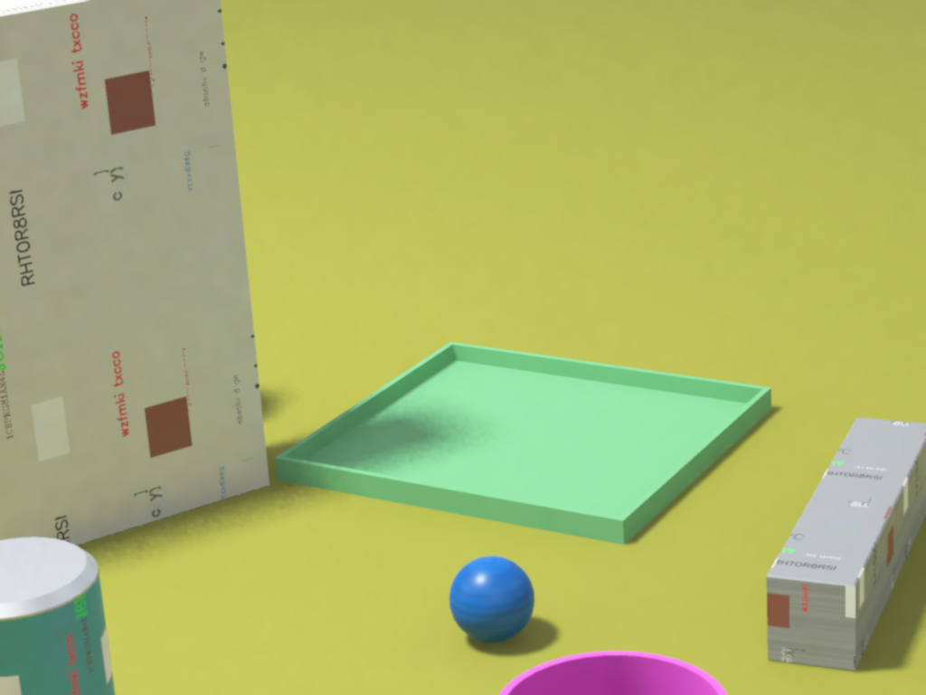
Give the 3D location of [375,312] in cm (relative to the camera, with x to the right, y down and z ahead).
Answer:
(-5.8, -2.3, 148.0)

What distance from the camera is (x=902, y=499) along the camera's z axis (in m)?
1.072

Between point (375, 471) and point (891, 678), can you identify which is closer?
point (891, 678)

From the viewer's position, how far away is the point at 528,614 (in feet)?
3.374

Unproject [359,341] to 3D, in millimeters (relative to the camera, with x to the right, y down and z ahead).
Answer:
(-66, -4, 1430)

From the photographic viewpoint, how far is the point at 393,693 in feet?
3.281

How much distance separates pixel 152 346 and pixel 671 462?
0.941 ft

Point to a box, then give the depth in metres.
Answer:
[848,547], 1.013 metres

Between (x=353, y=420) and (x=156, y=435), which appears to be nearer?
(x=156, y=435)

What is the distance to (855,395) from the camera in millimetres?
1293

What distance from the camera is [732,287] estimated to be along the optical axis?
1483 millimetres

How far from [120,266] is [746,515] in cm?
34.6

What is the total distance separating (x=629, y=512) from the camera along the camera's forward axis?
1131 millimetres

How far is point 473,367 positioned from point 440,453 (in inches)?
5.18

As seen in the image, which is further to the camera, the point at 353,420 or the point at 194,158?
the point at 353,420

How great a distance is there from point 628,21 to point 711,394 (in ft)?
3.378

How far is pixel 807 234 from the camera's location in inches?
62.11

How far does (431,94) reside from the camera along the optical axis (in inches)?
79.77
